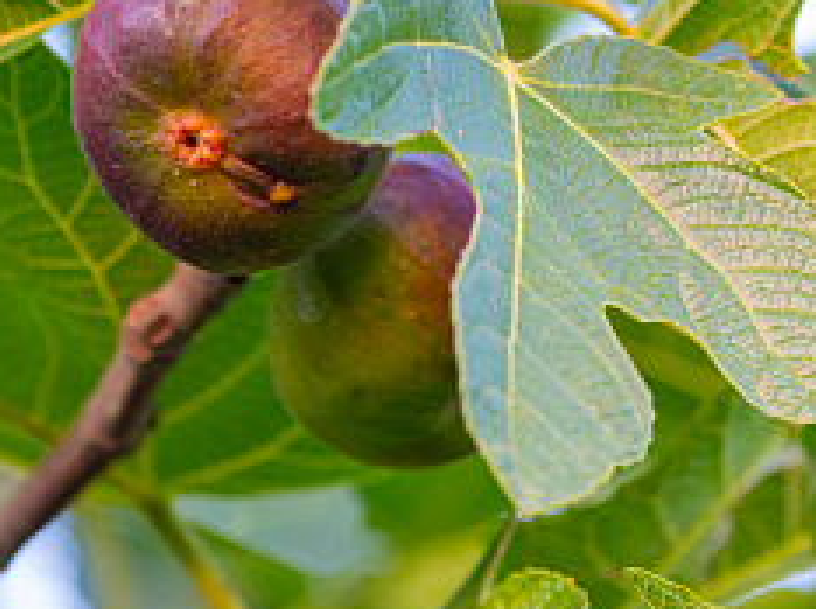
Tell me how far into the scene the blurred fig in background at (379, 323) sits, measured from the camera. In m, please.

about 0.40 metres

